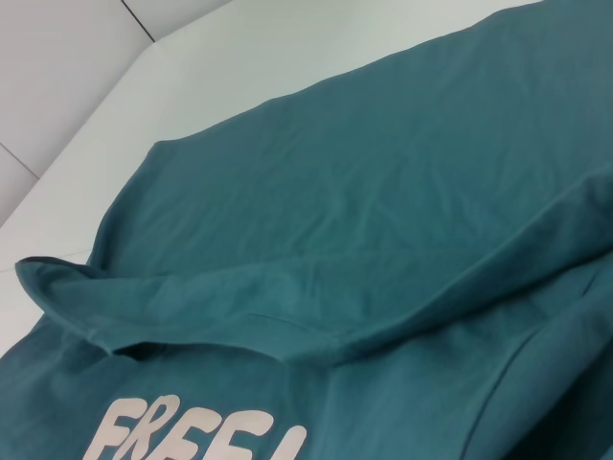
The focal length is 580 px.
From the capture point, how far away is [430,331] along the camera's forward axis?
0.990 ft

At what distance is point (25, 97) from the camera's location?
97.2cm

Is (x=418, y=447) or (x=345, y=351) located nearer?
(x=418, y=447)

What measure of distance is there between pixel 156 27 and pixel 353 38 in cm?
64.7

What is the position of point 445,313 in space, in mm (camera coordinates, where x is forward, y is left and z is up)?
(299, -69, -42)

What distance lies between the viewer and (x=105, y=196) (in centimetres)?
72.4

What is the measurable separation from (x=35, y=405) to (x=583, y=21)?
48.6cm

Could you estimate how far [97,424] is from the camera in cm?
39.0

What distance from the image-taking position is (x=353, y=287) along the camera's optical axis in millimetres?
355

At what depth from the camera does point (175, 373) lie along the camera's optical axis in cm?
39.0

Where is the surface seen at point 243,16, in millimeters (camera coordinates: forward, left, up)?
(943, 110, 348)

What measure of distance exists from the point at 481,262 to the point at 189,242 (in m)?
0.290

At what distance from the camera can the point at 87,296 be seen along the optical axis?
49.1 centimetres

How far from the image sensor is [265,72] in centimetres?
71.3

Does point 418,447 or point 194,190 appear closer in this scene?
point 418,447

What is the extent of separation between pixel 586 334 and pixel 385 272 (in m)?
0.127

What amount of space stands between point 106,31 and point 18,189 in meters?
0.354

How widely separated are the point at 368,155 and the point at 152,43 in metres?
0.868

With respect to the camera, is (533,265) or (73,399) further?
(73,399)

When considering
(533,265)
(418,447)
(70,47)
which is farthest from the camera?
(70,47)

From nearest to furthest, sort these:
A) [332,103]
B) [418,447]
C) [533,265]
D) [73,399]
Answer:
[418,447], [533,265], [73,399], [332,103]

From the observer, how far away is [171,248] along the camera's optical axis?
525 millimetres

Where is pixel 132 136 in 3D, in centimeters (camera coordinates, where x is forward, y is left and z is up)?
(83.2, 25.5, 13.7)
